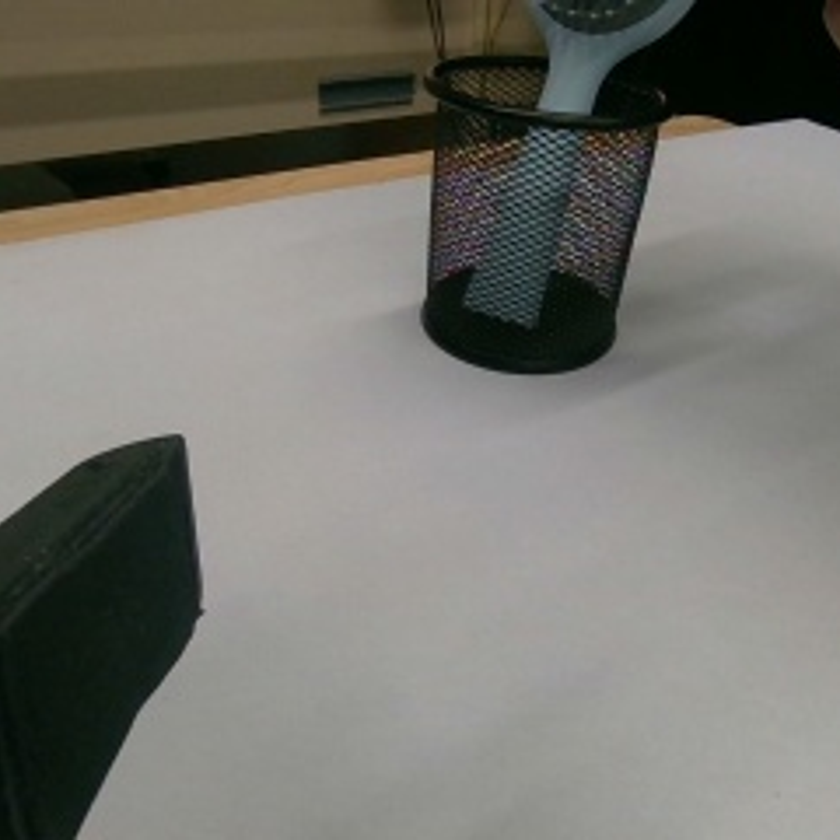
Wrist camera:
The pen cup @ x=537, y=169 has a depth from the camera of 10 inches.
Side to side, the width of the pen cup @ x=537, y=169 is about 3 inches.
